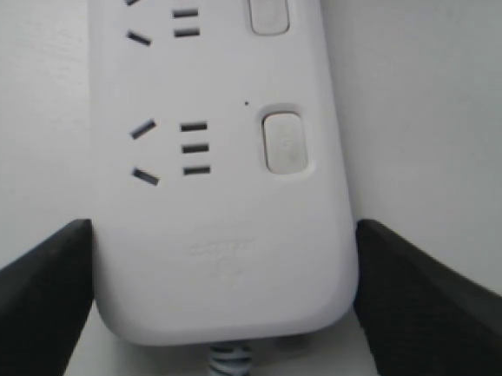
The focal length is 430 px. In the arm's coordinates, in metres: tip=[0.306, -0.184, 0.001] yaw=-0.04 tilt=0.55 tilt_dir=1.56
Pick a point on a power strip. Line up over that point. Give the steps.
Power strip: pixel (222, 216)
Going straight down, the gripper lands at: (228, 268)
Error right in the picture ≈ -0.002 m
Error up in the picture ≈ 0.014 m
Picture right, in the arm's axes = (cos(yaw), sin(yaw)) = (cos(-0.04), sin(-0.04)) = (0.999, -0.040)
Picture up, in the arm's axes = (-sin(yaw), cos(yaw)) = (0.040, 0.999)
Move = error right × picture right + error up × picture up = -0.002 × (0.999, -0.040) + 0.014 × (0.040, 0.999) = (-0.001, 0.014) m
Goal = tip + move = (0.306, -0.184) + (-0.001, 0.014) = (0.305, -0.170) m
Length of the move = √((-0.001)² + 0.014²) = 0.014 m
Lined up to begin with (within 0.02 m)? 0.014 < 0.02, so yes
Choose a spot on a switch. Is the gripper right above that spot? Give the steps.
Switch: pixel (282, 128)
Going straight down, the gripper lands at: (228, 268)
Error right in the picture ≈ 0.015 m
Error up in the picture ≈ 0.038 m
Picture right, in the arm's axes = (cos(yaw), sin(yaw)) = (cos(-0.04), sin(-0.04)) = (0.999, -0.040)
Picture up, in the arm's axes = (-sin(yaw), cos(yaw)) = (0.040, 0.999)
Move = error right × picture right + error up × picture up = 0.015 × (0.999, -0.040) + 0.038 × (0.040, 0.999) = (0.017, 0.037) m
Goal = tip + move = (0.306, -0.184) + (0.017, 0.037) = (0.323, -0.147) m
Length of the move = √(0.017² + 0.037²) = 0.041 m
Lined up (within 0.02 m)? 0.041 ≥ 0.02, so no
